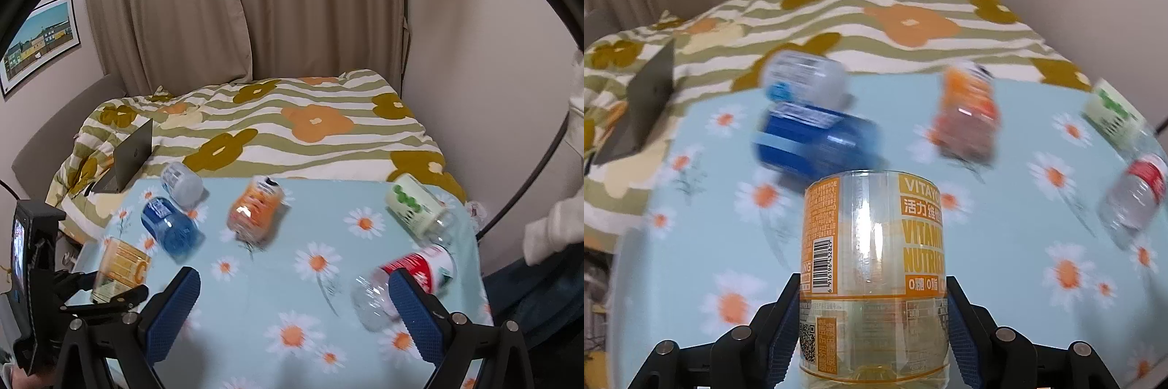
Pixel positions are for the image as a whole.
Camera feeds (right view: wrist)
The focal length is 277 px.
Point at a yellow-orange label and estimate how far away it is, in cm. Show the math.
Position in the image: (922, 246)
Edges: (919, 177), (925, 298)
Size in pixels = √((925 − 919)² + (298 − 177)²) = 121 px
Physical size ≈ 4.2 cm
Distance from the camera = focal length × physical size ÷ size in pixels = 277 × 4.2 ÷ 121 = 9.6 cm
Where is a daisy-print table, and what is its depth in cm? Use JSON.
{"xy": [1033, 295], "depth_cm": 19.3}
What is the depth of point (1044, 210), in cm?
22.8
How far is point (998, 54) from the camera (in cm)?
53.0
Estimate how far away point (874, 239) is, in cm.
8.7
